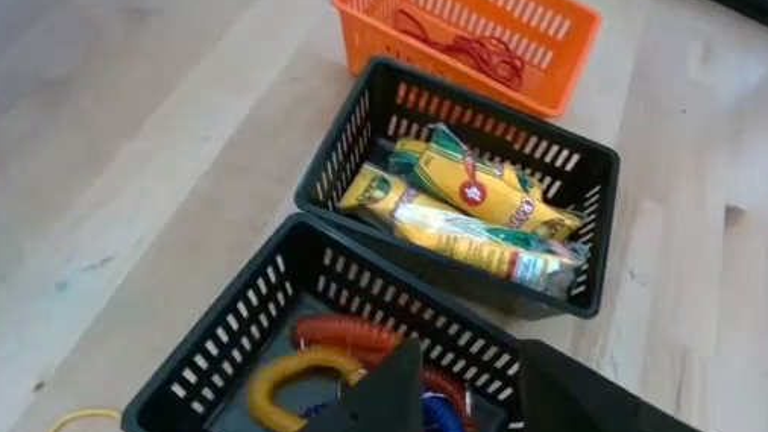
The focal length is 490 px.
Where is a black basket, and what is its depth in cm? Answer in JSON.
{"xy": [399, 99], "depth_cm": 29.2}
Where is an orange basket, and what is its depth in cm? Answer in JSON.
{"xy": [542, 21], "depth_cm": 34.9}
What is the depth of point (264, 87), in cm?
31.8
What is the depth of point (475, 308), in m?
0.282
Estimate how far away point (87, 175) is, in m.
0.266
